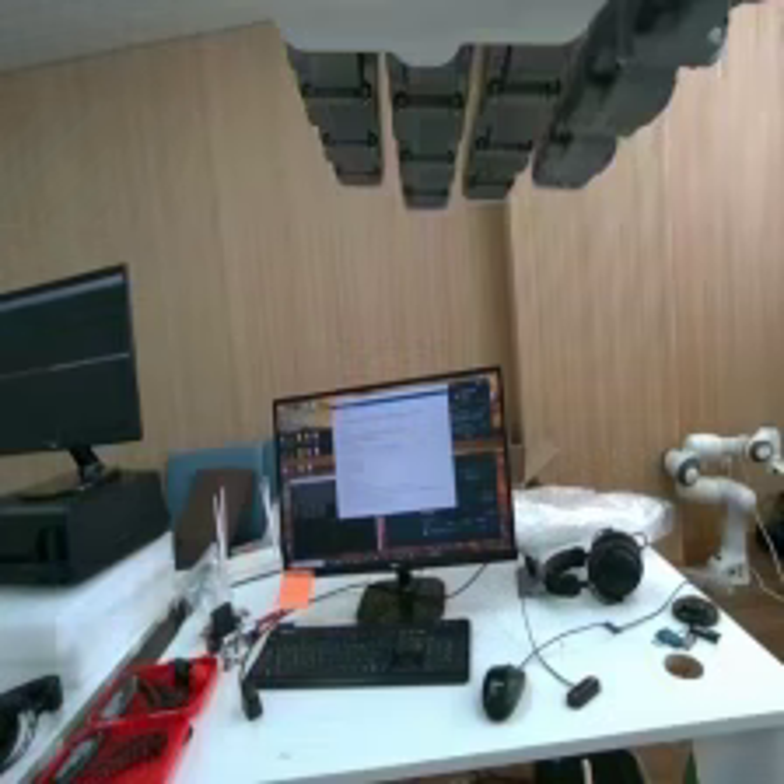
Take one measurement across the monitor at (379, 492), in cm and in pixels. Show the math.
True size ~ 52.1 cm
Opposite edges: (281, 500), (508, 482)
Size in pixels = sqrt((508 - 281)**2 + (500 - 482)**2) = 228 px
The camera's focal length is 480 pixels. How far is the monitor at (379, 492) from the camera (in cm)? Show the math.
Depth = focal length * true size / size in pixels = 480 * 52.1 / 228 = 109.7 cm
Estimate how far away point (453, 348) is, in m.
2.785
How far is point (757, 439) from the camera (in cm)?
236.2
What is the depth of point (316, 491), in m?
1.115
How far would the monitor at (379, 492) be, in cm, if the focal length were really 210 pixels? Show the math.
Depth = focal length * true size / size in pixels = 210 * 52.1 / 228 = 48.0 cm
